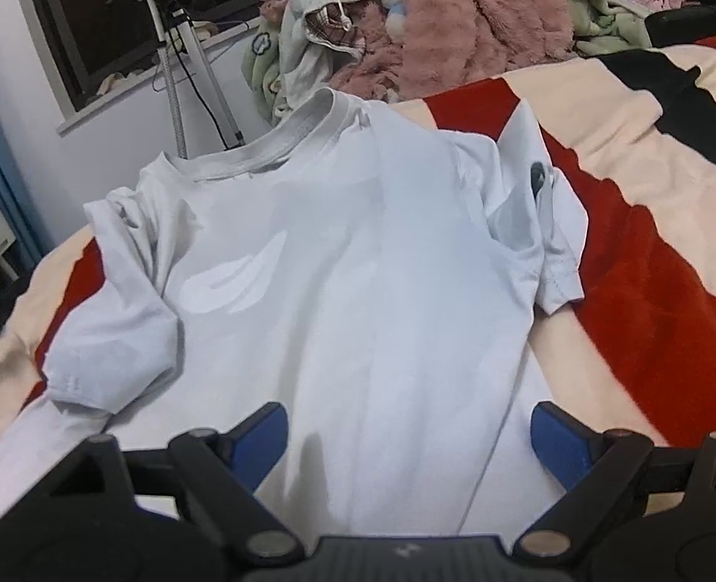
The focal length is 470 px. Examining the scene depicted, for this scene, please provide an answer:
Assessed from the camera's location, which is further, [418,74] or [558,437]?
[418,74]

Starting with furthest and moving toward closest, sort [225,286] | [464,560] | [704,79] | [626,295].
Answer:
1. [704,79]
2. [225,286]
3. [626,295]
4. [464,560]

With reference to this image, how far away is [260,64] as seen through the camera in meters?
1.198

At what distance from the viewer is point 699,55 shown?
1.308 ft

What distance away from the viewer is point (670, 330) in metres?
0.175

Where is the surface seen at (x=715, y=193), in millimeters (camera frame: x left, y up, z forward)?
(-249, 71, 252)

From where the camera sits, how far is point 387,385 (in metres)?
0.191

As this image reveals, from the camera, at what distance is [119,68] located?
1.423 meters

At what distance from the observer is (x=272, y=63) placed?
1.177 meters

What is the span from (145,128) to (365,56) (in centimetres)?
89.6

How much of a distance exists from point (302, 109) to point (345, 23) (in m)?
0.676

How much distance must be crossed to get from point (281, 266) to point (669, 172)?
0.947ft

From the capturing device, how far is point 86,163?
1.481m

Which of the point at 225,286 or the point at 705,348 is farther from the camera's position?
the point at 225,286

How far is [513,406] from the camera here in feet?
0.550

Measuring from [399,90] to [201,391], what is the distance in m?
0.866

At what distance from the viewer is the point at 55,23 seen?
126.0 cm

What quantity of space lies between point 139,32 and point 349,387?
1.742 m

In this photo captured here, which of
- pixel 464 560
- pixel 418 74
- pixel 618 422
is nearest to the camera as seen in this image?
pixel 464 560

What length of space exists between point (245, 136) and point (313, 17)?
52.2cm

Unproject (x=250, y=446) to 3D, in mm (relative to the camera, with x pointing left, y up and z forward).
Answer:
(26, -37, 106)

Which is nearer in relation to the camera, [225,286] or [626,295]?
[626,295]

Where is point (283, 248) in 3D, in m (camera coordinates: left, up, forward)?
(0.051, 0.029, 0.313)
